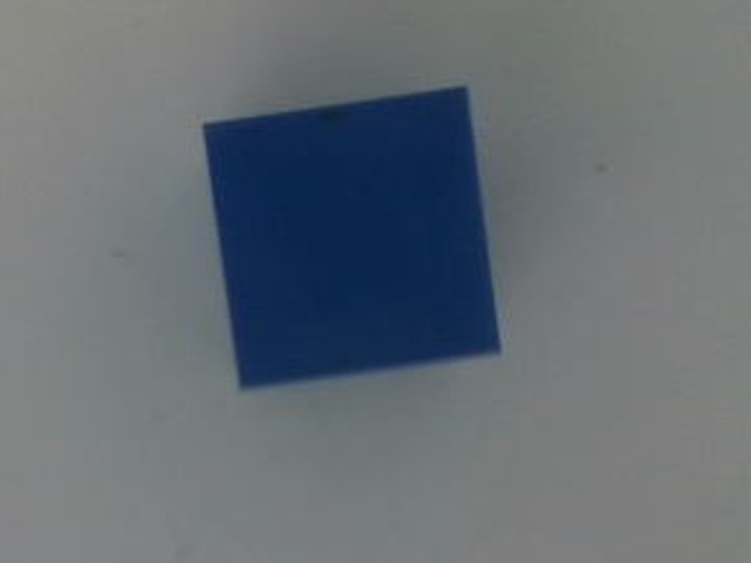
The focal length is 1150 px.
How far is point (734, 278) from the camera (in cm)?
26.9
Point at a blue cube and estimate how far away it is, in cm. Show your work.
Pixel: (344, 182)
Opposite edges: (334, 105), (371, 367)
Size in pixels = sqrt((371 - 334)^2 + (367 - 105)^2) = 265 px
True size: about 5.0 cm
Depth = focal length * true size / size in pixels = 1150 * 5.0 / 265 = 21.7 cm
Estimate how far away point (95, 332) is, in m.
0.270
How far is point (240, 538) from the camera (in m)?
0.272
